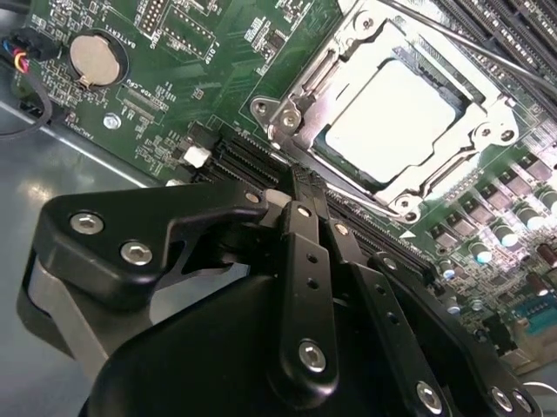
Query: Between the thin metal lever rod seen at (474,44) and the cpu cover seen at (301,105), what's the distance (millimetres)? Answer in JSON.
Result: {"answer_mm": 70}
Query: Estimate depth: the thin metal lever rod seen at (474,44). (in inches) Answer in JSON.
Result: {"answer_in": 5.2}
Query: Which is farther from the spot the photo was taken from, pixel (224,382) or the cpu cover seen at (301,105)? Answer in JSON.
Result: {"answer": "cpu cover seen at (301,105)"}
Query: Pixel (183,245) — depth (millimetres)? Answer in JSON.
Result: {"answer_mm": 93}
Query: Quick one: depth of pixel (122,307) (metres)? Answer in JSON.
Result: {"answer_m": 0.068}
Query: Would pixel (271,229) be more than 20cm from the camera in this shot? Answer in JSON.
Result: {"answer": false}
